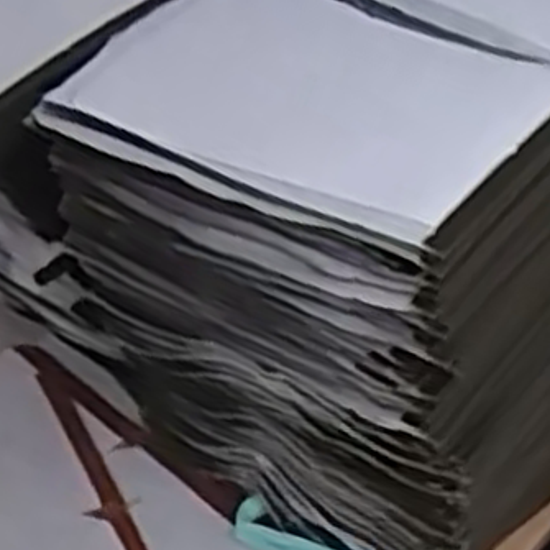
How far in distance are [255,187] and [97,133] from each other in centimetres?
6.9

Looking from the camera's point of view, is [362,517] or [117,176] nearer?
[117,176]

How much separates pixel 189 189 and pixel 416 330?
98 mm

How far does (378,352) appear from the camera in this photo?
396mm

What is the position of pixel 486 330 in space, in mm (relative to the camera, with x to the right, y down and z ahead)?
(72, 19, 389)

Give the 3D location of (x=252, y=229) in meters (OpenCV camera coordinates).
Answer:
(-0.008, -0.016, 0.410)

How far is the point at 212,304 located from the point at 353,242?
3.47 inches

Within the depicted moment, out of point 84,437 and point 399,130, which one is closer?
point 399,130

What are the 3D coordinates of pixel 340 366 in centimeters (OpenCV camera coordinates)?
(2.3, 3.3, 41.5)

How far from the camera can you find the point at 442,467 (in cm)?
41.6

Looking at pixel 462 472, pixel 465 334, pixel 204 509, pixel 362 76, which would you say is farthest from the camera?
pixel 204 509

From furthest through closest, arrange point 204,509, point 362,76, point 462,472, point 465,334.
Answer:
point 204,509 > point 362,76 > point 462,472 > point 465,334

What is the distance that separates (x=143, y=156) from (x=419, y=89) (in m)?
0.106

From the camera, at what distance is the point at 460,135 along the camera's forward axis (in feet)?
1.337

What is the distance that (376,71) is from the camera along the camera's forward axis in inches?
18.26

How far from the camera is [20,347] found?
26.02 inches

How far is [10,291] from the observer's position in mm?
653

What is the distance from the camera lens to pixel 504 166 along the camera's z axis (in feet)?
1.273

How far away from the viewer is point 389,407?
405 mm

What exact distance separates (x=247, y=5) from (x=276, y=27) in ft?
0.063

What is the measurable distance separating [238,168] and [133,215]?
6.0cm

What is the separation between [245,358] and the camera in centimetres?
45.2

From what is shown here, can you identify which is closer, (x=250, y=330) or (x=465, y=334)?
(x=465, y=334)
